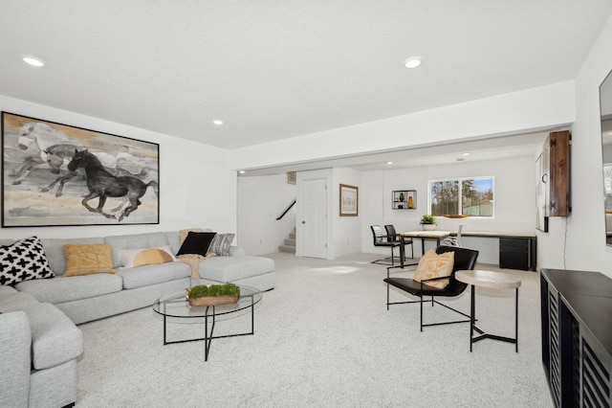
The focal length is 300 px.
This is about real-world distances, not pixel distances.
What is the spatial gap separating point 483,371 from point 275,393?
4.95 feet

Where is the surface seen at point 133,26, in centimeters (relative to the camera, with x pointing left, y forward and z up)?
(125, 214, 128)

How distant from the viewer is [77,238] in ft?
12.8

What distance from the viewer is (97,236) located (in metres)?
4.14

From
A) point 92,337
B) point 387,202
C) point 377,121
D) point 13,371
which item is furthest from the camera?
point 387,202

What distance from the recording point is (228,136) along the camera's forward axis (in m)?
5.12

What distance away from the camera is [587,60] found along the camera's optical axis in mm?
2520

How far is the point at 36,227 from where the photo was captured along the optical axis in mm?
3598

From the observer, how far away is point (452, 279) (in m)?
3.21

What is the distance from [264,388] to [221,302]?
2.61 feet

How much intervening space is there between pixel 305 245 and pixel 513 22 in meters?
6.31

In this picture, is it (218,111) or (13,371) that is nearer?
(13,371)

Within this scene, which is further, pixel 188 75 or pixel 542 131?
pixel 542 131

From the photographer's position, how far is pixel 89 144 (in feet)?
13.3

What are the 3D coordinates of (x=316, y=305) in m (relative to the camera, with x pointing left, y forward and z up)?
(-0.12, 3.66, -1.25)

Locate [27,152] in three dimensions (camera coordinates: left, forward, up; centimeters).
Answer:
(331, 351, 61)

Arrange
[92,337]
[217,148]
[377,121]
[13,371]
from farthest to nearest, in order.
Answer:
[217,148], [377,121], [92,337], [13,371]

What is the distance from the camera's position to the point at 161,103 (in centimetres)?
363

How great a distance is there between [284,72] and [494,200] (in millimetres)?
6128

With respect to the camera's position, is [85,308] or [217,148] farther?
[217,148]

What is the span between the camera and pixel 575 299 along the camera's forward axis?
1424mm

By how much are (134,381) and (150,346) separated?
1.81ft

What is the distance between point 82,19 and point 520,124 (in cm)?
412
